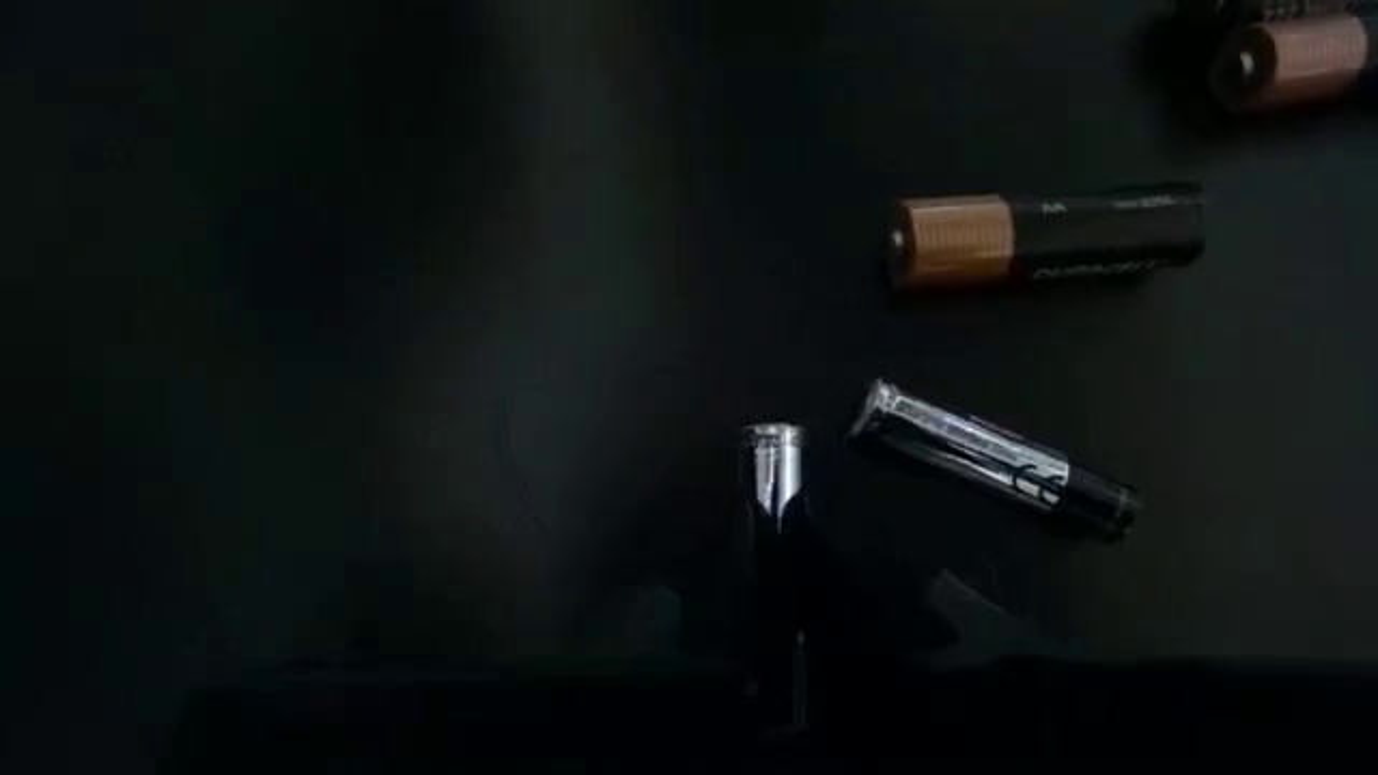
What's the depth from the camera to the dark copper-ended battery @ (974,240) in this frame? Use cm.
Somewhere near 9.2cm.
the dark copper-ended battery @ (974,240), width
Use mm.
Around 11mm, I'd say.
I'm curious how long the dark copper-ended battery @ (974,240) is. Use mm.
That's around 45mm.
